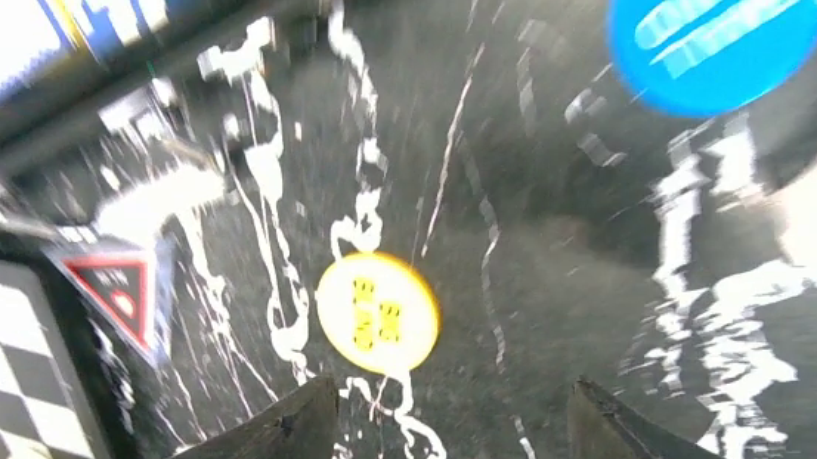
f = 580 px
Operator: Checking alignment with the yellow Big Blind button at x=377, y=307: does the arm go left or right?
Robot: left
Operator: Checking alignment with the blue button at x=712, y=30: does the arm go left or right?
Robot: right
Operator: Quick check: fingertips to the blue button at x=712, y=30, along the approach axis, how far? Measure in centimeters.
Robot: approximately 6.8 centimeters
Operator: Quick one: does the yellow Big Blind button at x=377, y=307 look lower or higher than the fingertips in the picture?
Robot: higher
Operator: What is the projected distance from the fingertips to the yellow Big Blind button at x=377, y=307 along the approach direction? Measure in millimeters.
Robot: approximately 67 millimeters
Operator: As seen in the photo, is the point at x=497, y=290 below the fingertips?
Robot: no
